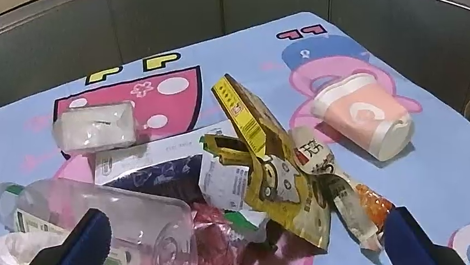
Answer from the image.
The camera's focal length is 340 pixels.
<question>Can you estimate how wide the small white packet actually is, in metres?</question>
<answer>0.04 meters</answer>
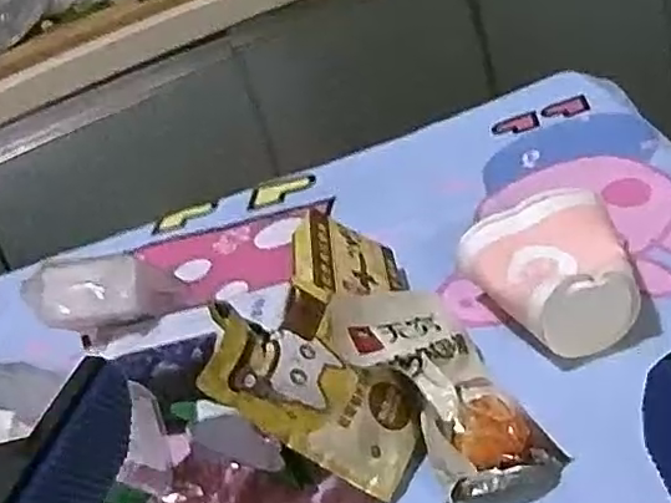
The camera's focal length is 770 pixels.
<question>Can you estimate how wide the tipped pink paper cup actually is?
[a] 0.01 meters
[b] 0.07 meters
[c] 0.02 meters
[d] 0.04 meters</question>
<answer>[b] 0.07 meters</answer>
